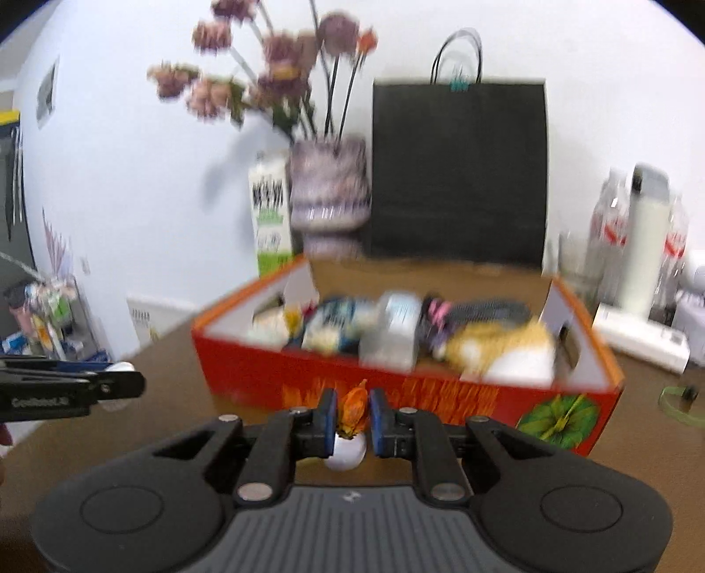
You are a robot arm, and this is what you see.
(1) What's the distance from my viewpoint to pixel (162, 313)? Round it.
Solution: 95 centimeters.
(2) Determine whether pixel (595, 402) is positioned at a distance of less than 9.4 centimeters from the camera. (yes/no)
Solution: No
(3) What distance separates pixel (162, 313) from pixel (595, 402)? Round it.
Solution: Close to 111 centimeters.
